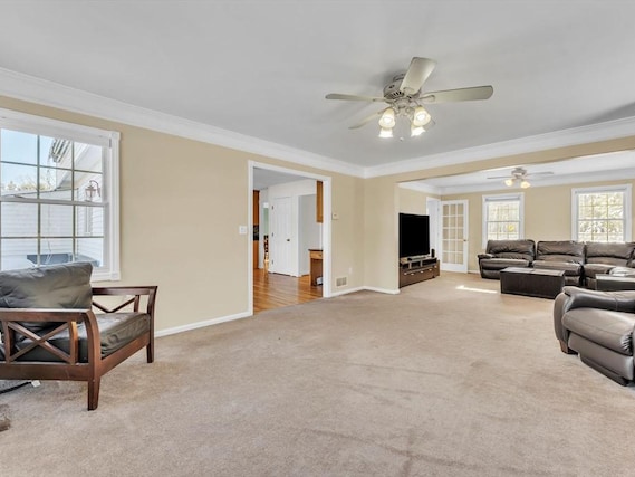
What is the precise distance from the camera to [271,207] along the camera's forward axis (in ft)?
27.7

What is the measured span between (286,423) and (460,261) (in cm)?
811

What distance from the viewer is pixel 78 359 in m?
2.00

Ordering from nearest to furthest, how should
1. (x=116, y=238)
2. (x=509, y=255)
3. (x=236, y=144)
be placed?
1. (x=116, y=238)
2. (x=236, y=144)
3. (x=509, y=255)

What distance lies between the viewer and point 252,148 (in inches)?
165

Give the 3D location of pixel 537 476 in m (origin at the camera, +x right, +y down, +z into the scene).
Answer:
(1.02, 1.10, 1.40)

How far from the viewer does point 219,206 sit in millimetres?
3869

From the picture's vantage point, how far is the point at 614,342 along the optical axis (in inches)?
86.0

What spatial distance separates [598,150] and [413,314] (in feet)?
9.84

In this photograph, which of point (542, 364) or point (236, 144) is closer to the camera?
point (542, 364)

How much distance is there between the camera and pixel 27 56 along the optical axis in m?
2.30

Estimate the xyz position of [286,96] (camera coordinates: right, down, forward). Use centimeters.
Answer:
(-29, -134, 290)

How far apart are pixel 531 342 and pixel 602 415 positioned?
134 cm

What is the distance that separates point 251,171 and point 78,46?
2.24m

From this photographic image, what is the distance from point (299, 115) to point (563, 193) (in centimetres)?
703

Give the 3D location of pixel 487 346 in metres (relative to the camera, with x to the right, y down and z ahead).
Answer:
(1.68, 1.07, 3.01)

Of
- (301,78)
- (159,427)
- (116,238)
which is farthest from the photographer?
(116,238)

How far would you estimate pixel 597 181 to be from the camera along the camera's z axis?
6.67 m

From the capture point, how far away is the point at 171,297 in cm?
346

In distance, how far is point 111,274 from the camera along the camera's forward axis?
3.06 metres

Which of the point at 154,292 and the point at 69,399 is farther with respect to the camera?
the point at 154,292

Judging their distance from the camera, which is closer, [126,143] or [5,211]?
[5,211]

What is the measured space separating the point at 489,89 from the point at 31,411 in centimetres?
366
